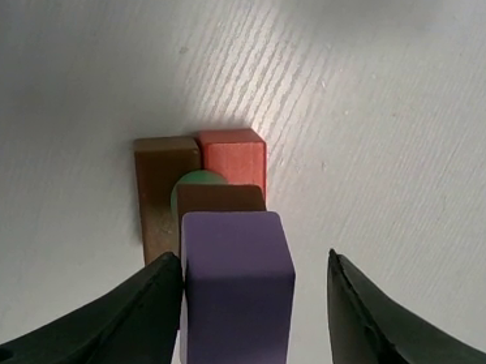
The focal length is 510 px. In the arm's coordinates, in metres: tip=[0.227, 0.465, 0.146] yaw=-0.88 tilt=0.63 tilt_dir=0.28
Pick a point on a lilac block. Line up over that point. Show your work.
Lilac block: pixel (239, 268)
Going straight down, the gripper lands at: (253, 264)
Error right in the image: about -0.006 m
Error up in the image: about 0.002 m
Image right, in the arm's axes = (cos(yaw), sin(yaw)) = (cos(-0.88), sin(-0.88)) = (0.637, -0.771)
Image up, in the arm's axes = (-sin(yaw), cos(yaw)) = (0.771, 0.637)
Move = error right * image right + error up * image up = -0.006 * (0.637, -0.771) + 0.002 * (0.771, 0.637) = (-0.002, 0.006) m
New position = tip + move = (0.227, 0.465) + (-0.002, 0.006) = (0.225, 0.471) m
Distance to move = sqrt((-0.002)^2 + 0.006^2) = 0.006 m
Lined up before moving (within 0.02 m)? 0.006 < 0.02, so yes
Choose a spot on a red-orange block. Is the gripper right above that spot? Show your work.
Red-orange block: pixel (232, 153)
Going straight down, the gripper lands at: (253, 264)
Error right in the image: about 0.015 m (as if seen from straight overhead; perspective puts the point's pixel left of the landing spot)
Error up in the image: about 0.011 m
Image right, in the arm's axes = (cos(yaw), sin(yaw)) = (cos(-0.88), sin(-0.88)) = (0.637, -0.771)
Image up, in the arm's axes = (-sin(yaw), cos(yaw)) = (0.771, 0.637)
Move = error right * image right + error up * image up = 0.015 * (0.637, -0.771) + 0.011 * (0.771, 0.637) = (0.018, -0.005) m
New position = tip + move = (0.227, 0.465) + (0.018, -0.005) = (0.245, 0.460) m
Distance to move = sqrt(0.018^2 + (-0.005)^2) = 0.019 m
Lined up (within 0.02 m)? 0.019 < 0.02, so yes
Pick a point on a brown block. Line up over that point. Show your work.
Brown block: pixel (194, 198)
Going straight down, the gripper lands at: (253, 264)
Error right in the image: about -0.012 m
Error up in the image: about 0.012 m
Image right, in the arm's axes = (cos(yaw), sin(yaw)) = (cos(-0.88), sin(-0.88)) = (0.637, -0.771)
Image up, in the arm's axes = (-sin(yaw), cos(yaw)) = (0.771, 0.637)
Move = error right * image right + error up * image up = -0.012 * (0.637, -0.771) + 0.012 * (0.771, 0.637) = (0.002, 0.017) m
New position = tip + move = (0.227, 0.465) + (0.002, 0.017) = (0.229, 0.482) m
Distance to move = sqrt(0.002^2 + 0.017^2) = 0.017 m
Lined up before moving (within 0.02 m)? 0.017 < 0.02, so yes
